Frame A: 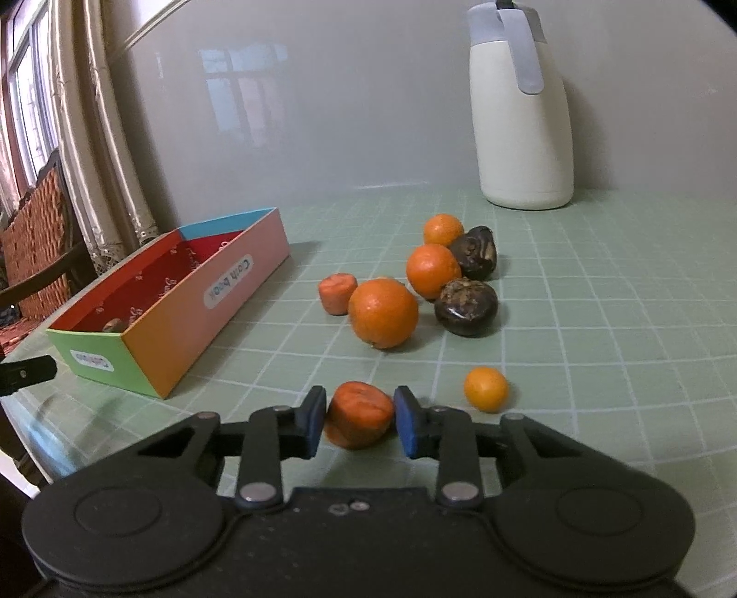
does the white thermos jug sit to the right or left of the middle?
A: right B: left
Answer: A
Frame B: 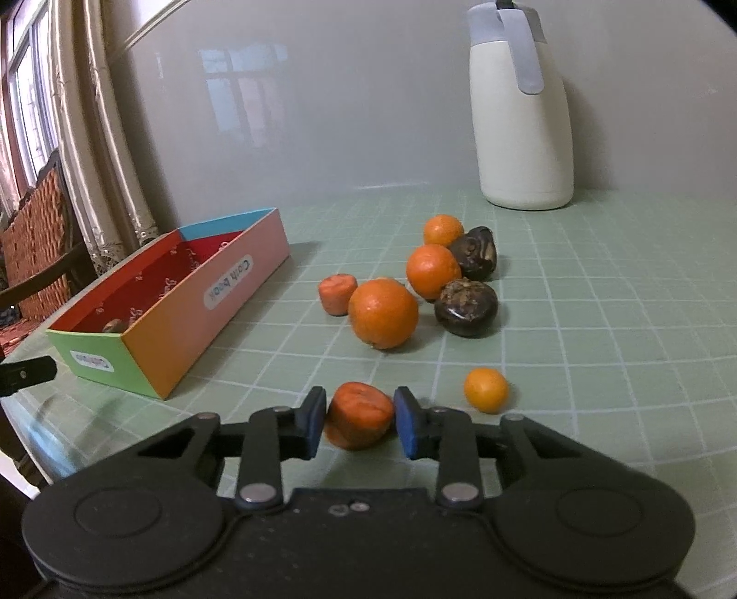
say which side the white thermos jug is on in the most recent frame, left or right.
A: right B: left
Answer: A
